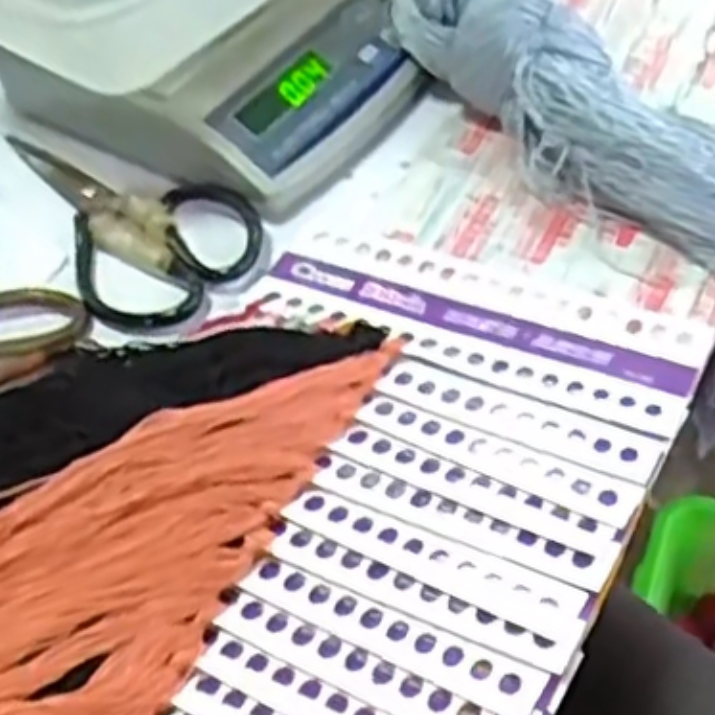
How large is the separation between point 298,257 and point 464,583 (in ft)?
0.789

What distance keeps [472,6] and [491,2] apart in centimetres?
1.3

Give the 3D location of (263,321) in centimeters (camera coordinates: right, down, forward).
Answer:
(-5.0, -1.9, 59.1)

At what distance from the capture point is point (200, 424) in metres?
0.508

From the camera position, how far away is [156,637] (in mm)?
458

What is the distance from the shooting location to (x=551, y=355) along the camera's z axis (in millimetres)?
562

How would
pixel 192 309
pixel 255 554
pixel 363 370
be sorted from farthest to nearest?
1. pixel 192 309
2. pixel 363 370
3. pixel 255 554

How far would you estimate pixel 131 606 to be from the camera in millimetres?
461

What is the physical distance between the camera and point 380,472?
51.8 centimetres

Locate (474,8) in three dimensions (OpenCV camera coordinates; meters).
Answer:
(0.072, -0.211, 0.673)

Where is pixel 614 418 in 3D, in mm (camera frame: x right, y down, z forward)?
(126, 31, 528)

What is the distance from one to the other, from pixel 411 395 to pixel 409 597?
4.54 inches

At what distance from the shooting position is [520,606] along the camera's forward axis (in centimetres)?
45.9

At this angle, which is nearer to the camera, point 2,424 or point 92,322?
point 2,424

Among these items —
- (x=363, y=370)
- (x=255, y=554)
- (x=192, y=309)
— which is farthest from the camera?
(x=192, y=309)

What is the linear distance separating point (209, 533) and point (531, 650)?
0.498 feet

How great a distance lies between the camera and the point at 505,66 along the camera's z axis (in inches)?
26.15

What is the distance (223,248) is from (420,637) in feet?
0.905

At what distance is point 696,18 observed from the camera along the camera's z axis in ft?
3.138

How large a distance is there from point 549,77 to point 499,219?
8.6 cm

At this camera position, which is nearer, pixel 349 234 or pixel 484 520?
pixel 484 520

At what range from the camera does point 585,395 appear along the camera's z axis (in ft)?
1.781
